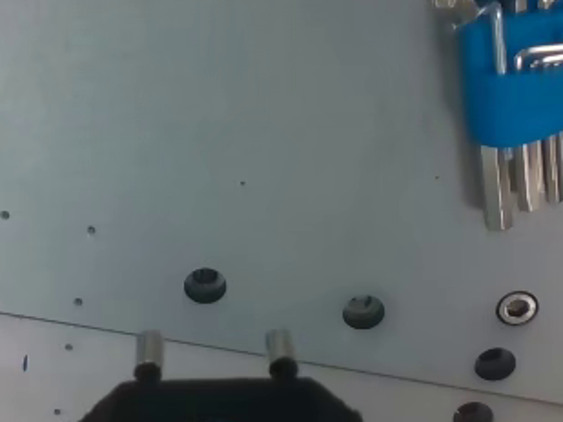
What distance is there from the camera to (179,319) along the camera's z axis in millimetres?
481

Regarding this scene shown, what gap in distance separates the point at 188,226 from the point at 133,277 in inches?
1.35

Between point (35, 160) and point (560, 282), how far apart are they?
0.753 ft

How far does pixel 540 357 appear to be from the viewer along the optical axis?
1.661ft

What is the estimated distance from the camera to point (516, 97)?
418mm

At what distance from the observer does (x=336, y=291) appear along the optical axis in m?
0.481

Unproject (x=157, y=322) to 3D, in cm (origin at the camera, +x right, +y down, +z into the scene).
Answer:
(-5.4, 4.9, 48.1)

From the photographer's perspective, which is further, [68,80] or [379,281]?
[379,281]

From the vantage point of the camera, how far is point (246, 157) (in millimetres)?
447

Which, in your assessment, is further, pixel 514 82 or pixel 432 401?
pixel 432 401

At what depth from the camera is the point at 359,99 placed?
43.9cm

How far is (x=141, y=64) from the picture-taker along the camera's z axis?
42.4 cm

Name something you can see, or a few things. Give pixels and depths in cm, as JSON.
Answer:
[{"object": "grey metal plate", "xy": [190, 75], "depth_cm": 42.8}]

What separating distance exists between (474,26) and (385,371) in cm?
17.1

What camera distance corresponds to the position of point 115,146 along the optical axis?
0.440 metres

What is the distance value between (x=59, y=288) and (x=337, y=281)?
4.73 inches

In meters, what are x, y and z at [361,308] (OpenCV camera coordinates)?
(0.035, 0.043, 0.486)

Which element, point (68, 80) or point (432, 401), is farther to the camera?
point (432, 401)
